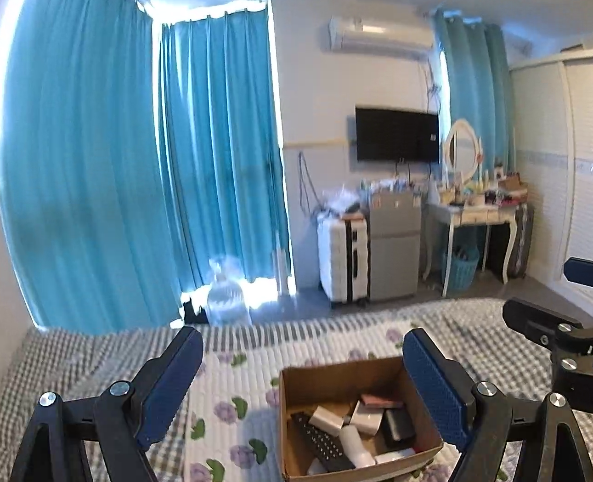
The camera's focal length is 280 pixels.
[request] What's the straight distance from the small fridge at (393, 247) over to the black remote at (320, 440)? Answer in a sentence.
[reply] My estimate is 1.71 metres.
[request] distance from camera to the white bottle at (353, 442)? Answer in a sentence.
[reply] I'd estimate 0.36 metres.
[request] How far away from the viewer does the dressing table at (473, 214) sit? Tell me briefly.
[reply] Approximately 1.79 metres.
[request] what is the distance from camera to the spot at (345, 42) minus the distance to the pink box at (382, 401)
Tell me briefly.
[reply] By about 1.37 metres.
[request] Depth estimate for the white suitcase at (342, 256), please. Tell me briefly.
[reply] Estimated at 1.88 metres.
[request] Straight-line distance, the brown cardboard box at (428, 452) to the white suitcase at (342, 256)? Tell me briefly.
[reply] Close to 1.63 metres.
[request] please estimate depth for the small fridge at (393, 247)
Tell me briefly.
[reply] Maybe 1.92 metres.
